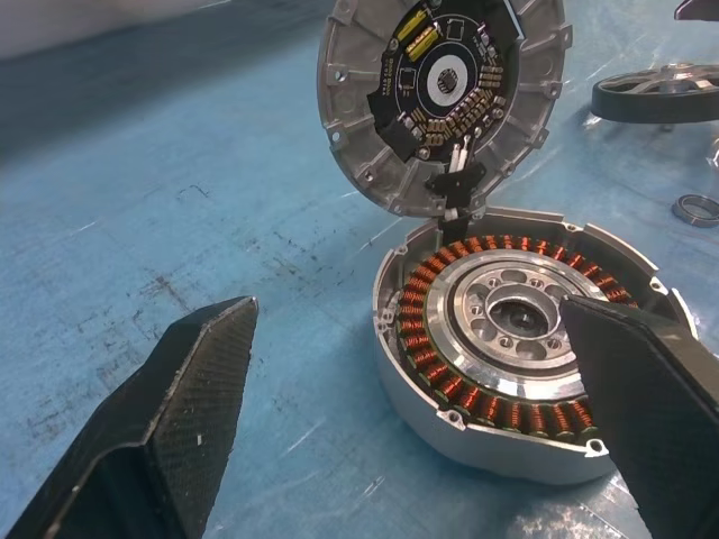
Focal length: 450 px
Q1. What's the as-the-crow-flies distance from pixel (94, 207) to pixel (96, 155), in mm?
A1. about 65 millimeters

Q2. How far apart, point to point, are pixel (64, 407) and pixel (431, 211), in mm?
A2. about 159 millimeters

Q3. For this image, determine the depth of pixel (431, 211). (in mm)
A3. about 162 millimeters

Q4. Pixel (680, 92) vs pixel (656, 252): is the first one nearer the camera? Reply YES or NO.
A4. NO

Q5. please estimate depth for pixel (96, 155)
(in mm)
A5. about 301 millimeters

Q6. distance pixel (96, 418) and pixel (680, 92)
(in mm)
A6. about 302 millimeters

